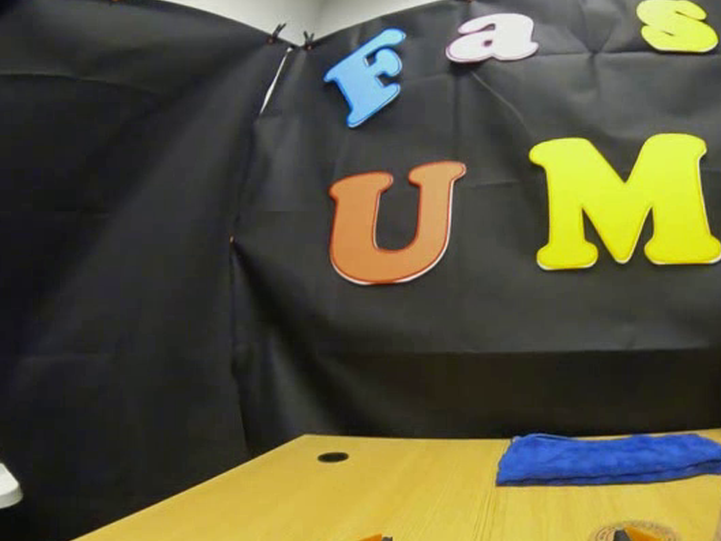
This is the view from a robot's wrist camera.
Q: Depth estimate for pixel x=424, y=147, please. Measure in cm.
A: I'd estimate 94.7 centimeters.
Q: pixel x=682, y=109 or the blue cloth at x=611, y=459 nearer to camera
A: the blue cloth at x=611, y=459
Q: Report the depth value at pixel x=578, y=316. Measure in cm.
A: It's roughly 67.2 centimeters from the lens.
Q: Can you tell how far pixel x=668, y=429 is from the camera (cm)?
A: The depth is 56.0 centimeters.
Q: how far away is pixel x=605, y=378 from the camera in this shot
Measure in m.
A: Roughly 0.625 meters from the viewpoint.
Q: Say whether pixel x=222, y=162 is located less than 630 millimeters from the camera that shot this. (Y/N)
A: N.
